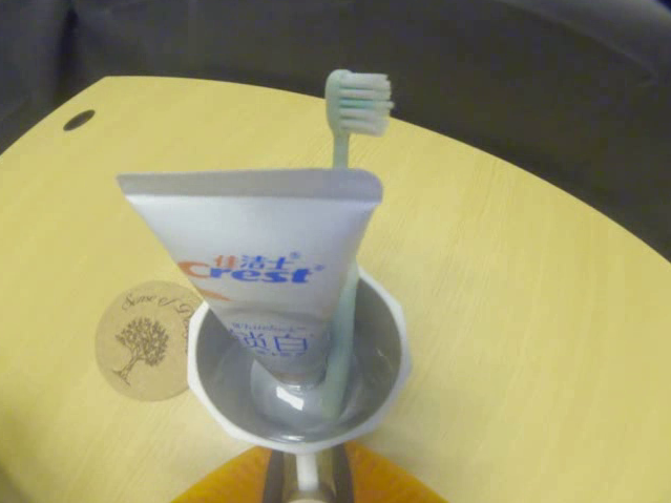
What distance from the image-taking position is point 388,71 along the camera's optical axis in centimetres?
35.9

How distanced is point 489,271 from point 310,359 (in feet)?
0.609

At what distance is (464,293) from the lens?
0.736ft

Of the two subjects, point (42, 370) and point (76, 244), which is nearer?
point (42, 370)

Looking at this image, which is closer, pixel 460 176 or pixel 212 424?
pixel 212 424

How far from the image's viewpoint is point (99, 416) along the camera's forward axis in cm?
14.7

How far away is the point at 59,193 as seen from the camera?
0.269 metres

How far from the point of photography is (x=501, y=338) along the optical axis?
205 millimetres

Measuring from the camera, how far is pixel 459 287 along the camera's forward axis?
0.746ft

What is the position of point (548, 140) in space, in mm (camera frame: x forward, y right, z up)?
(320, 254, 159)

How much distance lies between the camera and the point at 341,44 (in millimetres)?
352

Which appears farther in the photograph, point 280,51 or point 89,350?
point 280,51

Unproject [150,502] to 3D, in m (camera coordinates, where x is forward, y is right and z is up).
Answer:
(0.118, -0.107, -0.163)

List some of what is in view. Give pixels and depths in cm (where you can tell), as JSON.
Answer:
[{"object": "pale green toothbrush", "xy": [341, 144]}, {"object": "white round cup", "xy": [297, 438]}, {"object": "white toothpaste tube", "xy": [264, 249], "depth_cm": 5.7}, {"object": "round cork coaster", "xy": [143, 340], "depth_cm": 18.3}]

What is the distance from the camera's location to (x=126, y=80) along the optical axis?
43.8 cm

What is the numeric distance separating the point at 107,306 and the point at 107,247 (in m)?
0.064

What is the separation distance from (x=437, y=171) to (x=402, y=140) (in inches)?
2.32

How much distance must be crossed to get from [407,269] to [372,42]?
1.056ft
